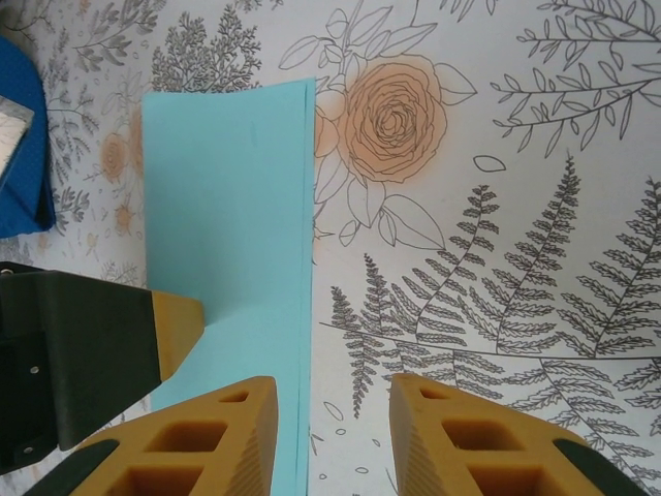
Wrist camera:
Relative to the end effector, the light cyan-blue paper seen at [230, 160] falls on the left.
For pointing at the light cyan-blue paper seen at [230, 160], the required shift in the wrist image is up.
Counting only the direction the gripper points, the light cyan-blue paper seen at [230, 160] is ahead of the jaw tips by 4.2in.
